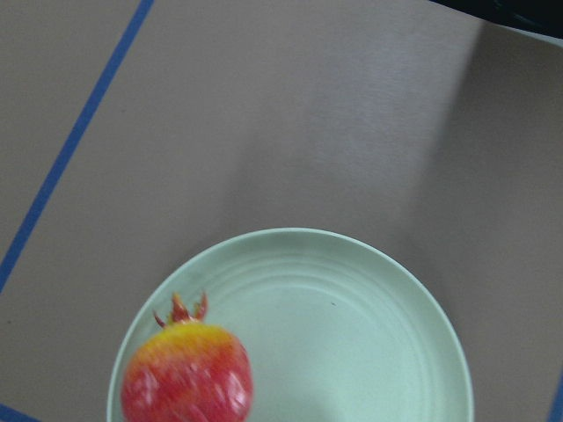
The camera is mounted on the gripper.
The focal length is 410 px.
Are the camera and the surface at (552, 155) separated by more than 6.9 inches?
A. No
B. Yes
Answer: B
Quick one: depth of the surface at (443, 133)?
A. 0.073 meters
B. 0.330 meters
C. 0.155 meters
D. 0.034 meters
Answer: B
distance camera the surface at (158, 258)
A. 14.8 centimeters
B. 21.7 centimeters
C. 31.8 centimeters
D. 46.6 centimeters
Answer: C
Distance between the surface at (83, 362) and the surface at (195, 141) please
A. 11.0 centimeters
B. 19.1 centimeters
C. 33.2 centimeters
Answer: B
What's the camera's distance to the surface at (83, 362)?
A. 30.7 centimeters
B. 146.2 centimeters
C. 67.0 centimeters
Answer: A
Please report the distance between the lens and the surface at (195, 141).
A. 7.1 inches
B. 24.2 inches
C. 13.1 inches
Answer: C
